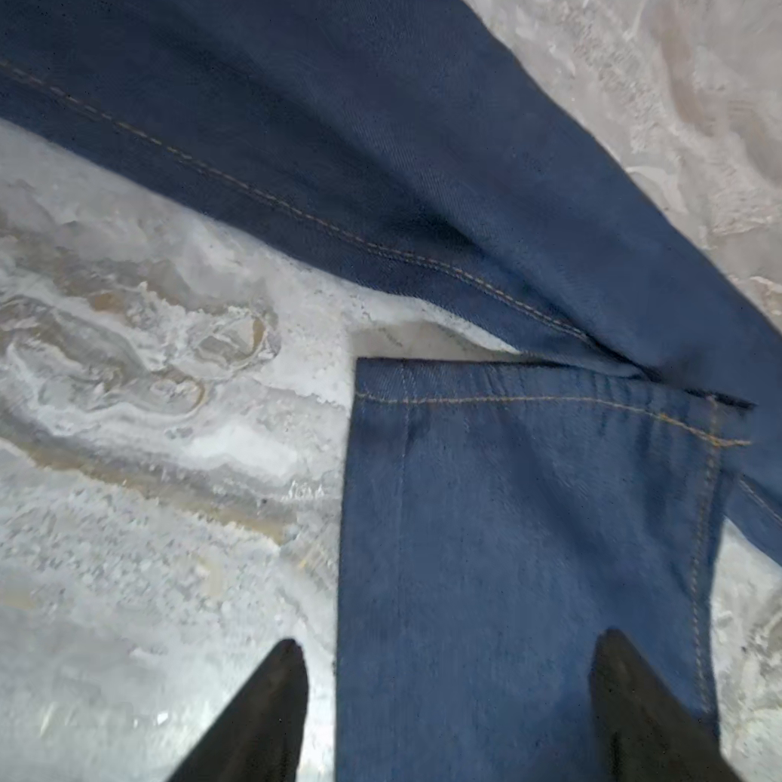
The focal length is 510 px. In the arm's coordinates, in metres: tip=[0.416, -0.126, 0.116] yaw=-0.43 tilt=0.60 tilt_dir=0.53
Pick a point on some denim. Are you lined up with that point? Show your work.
Denim: at (244, 53)
Where the gripper would land if lowered vertically: (354, 521)
Error right in the picture ≈ -0.038 m
Error up in the picture ≈ 0.148 m
Picture right, in the arm's axes = (cos(yaw), sin(yaw)) = (cos(-0.43), sin(-0.43)) = (0.909, -0.417)
Picture up, in the arm's axes = (-sin(yaw), cos(yaw)) = (0.417, 0.909)
Move = error right · picture right + error up · picture up = -0.038 · (0.909, -0.417) + 0.148 · (0.417, 0.909) = (0.027, 0.150) m
Goal = tip + move = (0.416, -0.126) + (0.027, 0.150) = (0.443, 0.024) m
Distance to move = √(0.027² + 0.150²) = 0.152 m
Lined up (within 0.02 m)? 0.152 ≥ 0.02, so no
